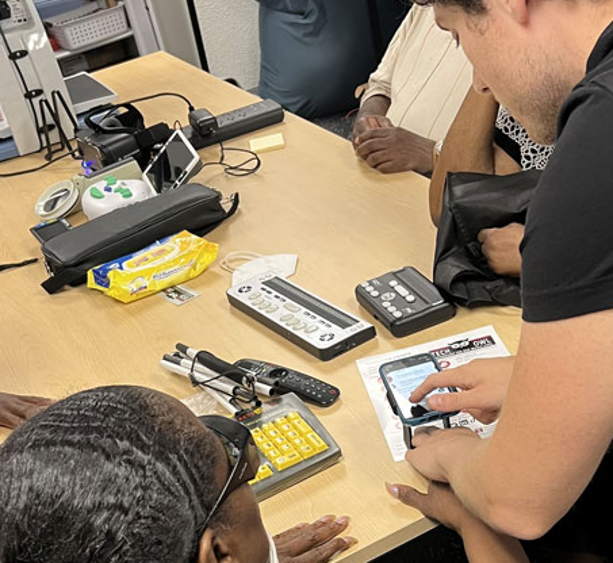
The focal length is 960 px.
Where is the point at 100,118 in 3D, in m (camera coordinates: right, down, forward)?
(-0.48, -0.39, 2.32)

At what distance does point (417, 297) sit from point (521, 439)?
0.63m

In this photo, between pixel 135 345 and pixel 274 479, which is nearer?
pixel 274 479

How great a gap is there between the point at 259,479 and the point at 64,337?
62cm

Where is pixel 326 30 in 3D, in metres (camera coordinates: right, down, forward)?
(0.08, -1.02, 3.94)

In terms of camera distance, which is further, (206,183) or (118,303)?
(206,183)

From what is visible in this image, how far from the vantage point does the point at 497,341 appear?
55.1 inches

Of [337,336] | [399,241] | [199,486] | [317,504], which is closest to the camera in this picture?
[199,486]

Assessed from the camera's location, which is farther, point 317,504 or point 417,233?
point 417,233

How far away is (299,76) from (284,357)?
268 centimetres

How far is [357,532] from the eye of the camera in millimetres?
1139

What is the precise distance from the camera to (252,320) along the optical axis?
161 cm

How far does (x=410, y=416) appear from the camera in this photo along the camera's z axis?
1254 millimetres

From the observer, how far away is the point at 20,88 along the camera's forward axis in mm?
2410

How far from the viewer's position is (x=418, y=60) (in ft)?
7.83

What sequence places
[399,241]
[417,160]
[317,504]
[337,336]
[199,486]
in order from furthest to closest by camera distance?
[417,160]
[399,241]
[337,336]
[317,504]
[199,486]

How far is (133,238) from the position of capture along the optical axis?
184 cm

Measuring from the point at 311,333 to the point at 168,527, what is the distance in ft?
2.25

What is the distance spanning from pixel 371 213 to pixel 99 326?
1.84ft

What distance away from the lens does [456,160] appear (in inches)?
71.0

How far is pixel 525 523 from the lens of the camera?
97cm

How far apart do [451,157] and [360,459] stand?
2.48 feet

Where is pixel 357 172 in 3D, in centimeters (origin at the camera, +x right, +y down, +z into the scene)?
(11, -23, 207)
